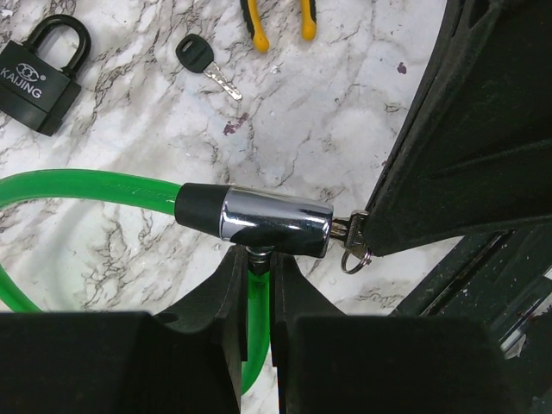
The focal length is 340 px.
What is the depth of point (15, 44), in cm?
24.5
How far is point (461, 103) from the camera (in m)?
0.089
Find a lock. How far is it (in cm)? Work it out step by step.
Pixel: (39, 92)
Opposite edges: (14, 117), (71, 16)
Size in the image = sqrt((71 - 14)**2 + (117 - 16)**2) = 116 px
Real size ~ 8.9 cm
Depth = focal length * real size / size in the image = 340 * 8.9 / 116 = 26.1 cm
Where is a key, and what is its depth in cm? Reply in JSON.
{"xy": [194, 52], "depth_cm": 26.7}
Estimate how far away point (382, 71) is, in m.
0.279
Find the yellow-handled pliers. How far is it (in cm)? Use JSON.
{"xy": [252, 17], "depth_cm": 25.8}
